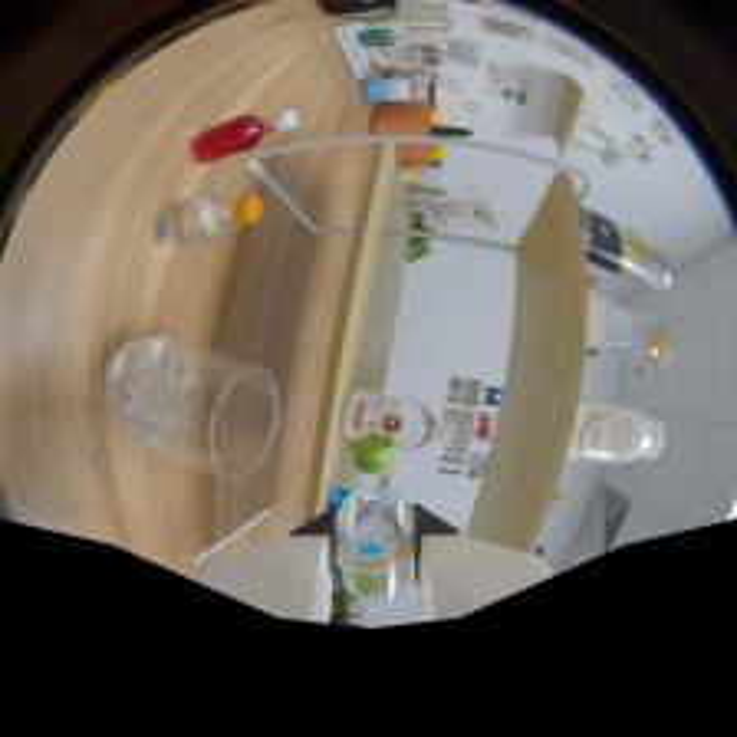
Along the camera's viewing axis, point (159, 366) is 5.0 inches out.
Point (478, 327) sits 75.0 inches from the camera.
From the lens, point (353, 139) is about 7.7 inches away.
The camera's distance to point (268, 264) comes out to 13.1 inches.
From the lens, point (475, 435) is about 74.6 inches away.
Relative to the camera, point (136, 455) sits at a depth of 7.0 inches.
A straight line from point (353, 139) to point (136, 455) would be 13.4 inches long.
The camera sees point (304, 291) at a depth of 17.6 inches.
